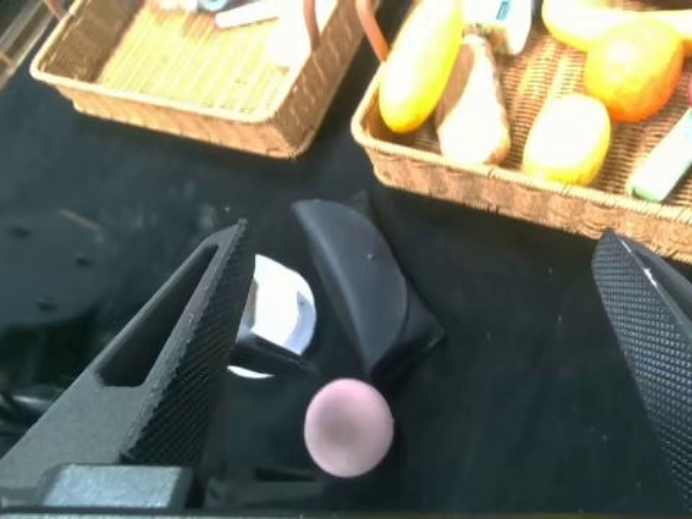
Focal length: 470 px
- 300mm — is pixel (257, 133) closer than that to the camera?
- No
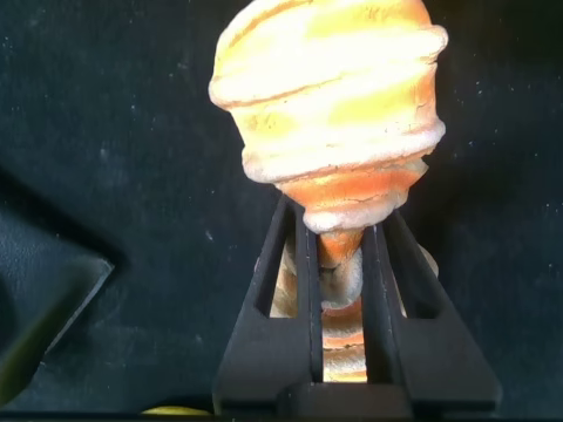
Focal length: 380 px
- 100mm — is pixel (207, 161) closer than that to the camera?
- No
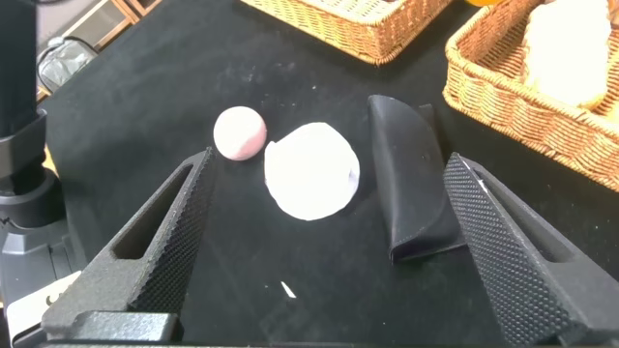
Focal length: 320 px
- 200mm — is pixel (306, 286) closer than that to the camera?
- No
